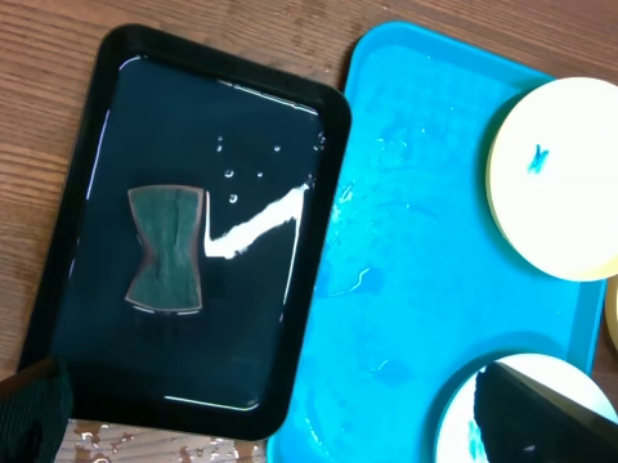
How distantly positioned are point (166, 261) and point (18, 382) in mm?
221

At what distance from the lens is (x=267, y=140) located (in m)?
0.338

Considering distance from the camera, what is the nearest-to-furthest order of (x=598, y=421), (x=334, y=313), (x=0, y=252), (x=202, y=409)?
1. (x=598, y=421)
2. (x=0, y=252)
3. (x=202, y=409)
4. (x=334, y=313)

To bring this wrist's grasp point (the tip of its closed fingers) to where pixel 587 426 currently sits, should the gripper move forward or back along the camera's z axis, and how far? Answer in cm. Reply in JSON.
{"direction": "back", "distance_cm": 2.6}

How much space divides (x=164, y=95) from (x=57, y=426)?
27.7 cm

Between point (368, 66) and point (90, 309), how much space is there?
30.3 cm

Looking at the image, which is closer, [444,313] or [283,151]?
[283,151]

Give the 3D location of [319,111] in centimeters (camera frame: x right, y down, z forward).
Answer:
(0.8, -9.9, 34.5)

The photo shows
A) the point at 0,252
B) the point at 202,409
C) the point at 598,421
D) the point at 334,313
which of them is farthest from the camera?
the point at 334,313

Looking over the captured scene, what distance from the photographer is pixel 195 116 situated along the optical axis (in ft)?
1.051

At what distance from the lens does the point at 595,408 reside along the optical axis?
1.336 feet

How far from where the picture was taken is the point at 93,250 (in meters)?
0.298

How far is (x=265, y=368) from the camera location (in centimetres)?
33.7

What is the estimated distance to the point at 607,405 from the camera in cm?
40.8

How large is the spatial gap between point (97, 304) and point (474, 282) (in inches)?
12.82

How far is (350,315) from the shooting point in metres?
0.361

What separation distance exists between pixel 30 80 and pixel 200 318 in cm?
21.8

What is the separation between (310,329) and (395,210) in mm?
128

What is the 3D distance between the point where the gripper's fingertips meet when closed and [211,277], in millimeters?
240

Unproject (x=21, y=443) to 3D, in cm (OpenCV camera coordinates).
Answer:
(-5.4, 4.0, 7.4)

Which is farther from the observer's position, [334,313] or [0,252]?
[334,313]

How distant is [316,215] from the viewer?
13.51 inches

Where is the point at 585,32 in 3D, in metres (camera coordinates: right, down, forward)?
(0.280, -0.203, 0.447)

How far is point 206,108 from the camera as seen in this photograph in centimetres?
32.3

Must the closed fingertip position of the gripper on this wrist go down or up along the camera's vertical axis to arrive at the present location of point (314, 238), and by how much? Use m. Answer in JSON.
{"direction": "up", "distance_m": 0.028}

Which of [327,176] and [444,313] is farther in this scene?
[444,313]

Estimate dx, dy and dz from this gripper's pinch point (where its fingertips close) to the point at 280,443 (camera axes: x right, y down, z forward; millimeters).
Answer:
(-15, 140, 246)
